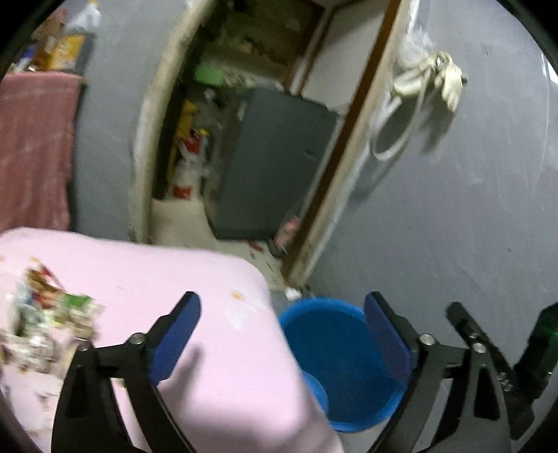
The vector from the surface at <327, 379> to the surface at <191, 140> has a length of 151.4 centimetres.
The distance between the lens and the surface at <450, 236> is 50.9 centimetres.
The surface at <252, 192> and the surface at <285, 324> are 84.5 centimetres apart.
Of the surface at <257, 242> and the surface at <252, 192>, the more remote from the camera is the surface at <257, 242>.
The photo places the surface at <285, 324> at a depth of 34.2 centimetres.
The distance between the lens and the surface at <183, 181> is 138.2 centimetres.
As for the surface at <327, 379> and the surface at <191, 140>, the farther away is the surface at <191, 140>.
